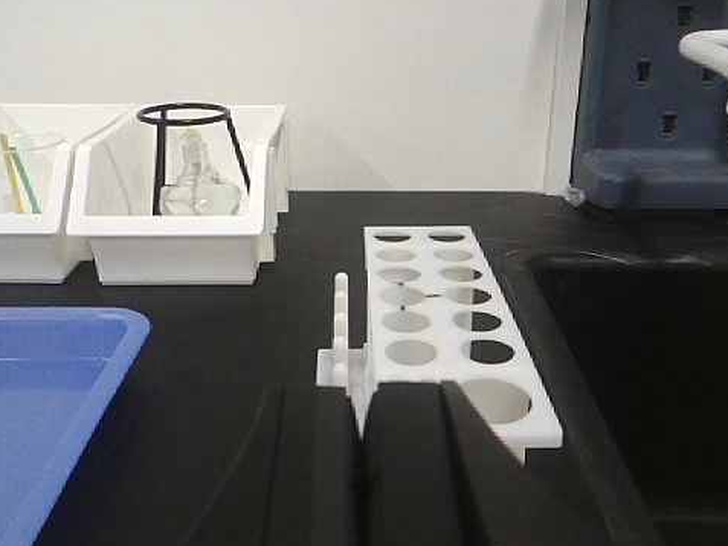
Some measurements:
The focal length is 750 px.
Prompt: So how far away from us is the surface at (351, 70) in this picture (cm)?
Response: 82.1 cm

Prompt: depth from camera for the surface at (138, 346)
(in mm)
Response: 472 mm

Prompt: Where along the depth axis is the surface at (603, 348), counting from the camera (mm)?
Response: 704 mm

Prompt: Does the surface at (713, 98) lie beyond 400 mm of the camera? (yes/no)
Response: yes

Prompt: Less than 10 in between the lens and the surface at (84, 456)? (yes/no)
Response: no

